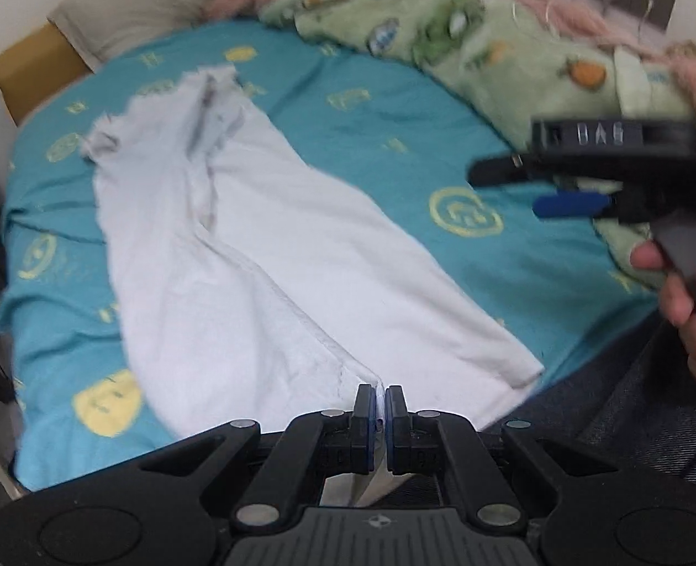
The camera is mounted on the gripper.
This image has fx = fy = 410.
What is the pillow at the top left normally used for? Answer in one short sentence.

It is used to support the head while resting or sleeping.

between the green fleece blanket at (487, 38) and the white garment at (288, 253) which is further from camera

green fleece blanket

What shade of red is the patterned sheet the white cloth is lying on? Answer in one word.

Teal

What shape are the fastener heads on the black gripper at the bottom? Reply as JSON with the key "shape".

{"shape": "round"}

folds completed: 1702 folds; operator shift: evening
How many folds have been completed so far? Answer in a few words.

1702 folds

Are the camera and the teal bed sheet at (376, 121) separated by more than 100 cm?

no

